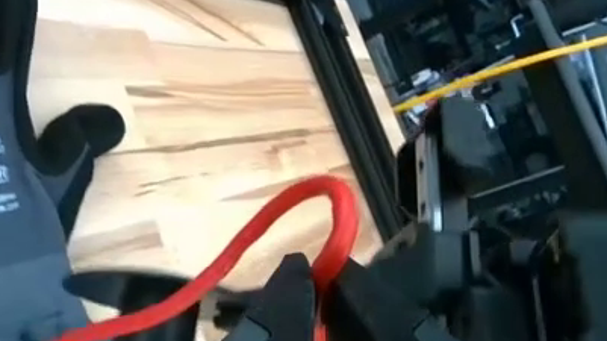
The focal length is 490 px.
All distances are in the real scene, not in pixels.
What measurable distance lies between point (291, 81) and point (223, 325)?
0.361 m

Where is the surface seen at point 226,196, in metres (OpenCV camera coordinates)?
(-0.057, 0.019, 0.355)

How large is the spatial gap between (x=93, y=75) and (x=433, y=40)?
9.439 feet

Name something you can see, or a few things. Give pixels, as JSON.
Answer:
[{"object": "red wire", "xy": [341, 223]}]

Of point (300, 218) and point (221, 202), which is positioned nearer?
point (221, 202)

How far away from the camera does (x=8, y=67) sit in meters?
0.210

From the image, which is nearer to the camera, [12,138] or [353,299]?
[353,299]

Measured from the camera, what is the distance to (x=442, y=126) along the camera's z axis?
0.195 metres

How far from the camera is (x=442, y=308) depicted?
0.168 meters

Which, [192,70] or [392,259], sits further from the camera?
[192,70]

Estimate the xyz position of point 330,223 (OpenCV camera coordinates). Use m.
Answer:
(0.024, 0.050, 0.457)

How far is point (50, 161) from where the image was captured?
0.758 feet

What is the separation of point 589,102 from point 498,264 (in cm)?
80.8

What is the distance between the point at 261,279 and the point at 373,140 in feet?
0.892

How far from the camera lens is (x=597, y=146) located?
81.4cm

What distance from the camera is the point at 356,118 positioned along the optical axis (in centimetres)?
55.8

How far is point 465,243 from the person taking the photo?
177 mm

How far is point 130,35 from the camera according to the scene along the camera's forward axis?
33.8 cm
